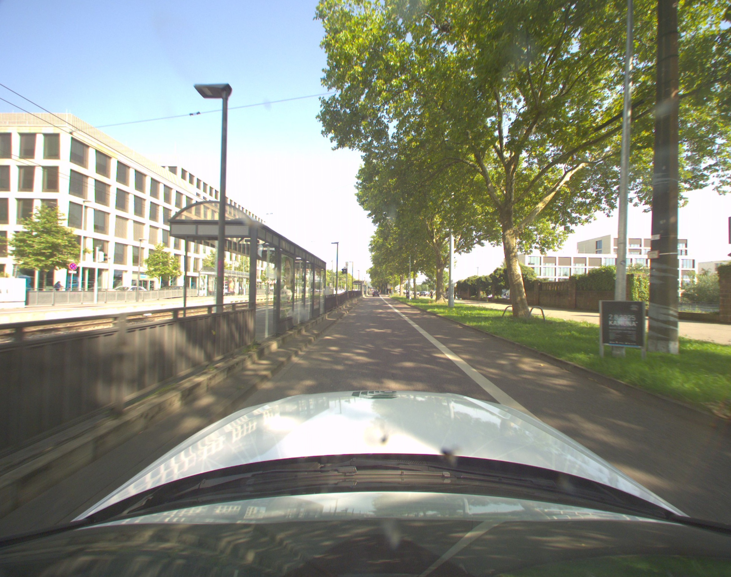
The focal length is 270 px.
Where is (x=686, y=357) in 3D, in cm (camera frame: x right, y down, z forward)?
(630, 139, 545)

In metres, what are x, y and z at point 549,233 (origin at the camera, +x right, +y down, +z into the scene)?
(17.53, -5.20, 26.84)

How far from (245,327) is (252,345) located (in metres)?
0.44

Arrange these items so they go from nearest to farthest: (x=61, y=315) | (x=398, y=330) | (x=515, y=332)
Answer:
(x=515, y=332) → (x=398, y=330) → (x=61, y=315)

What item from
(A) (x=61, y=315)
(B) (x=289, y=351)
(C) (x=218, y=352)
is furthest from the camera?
(A) (x=61, y=315)

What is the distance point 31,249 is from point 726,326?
44.6 metres

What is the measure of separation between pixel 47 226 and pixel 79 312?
1971 cm

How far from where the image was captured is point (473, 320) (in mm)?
11229

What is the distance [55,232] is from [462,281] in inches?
1949

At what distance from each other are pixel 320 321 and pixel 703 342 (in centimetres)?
1192

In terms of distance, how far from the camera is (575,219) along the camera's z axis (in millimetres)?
18213

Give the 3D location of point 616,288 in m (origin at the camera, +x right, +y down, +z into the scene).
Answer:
(5.06, 0.02, 5.62)

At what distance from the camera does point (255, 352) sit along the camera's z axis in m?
5.29

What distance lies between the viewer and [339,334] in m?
9.06

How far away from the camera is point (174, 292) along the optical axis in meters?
24.0

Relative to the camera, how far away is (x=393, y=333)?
9.36 metres

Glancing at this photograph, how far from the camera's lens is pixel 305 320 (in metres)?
9.73

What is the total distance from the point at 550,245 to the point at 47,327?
108 ft

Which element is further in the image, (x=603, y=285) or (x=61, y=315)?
(x=603, y=285)

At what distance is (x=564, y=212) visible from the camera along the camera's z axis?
1823cm

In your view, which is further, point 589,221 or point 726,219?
point 589,221

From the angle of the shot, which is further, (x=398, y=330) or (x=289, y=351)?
(x=398, y=330)

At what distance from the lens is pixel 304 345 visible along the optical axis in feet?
23.5
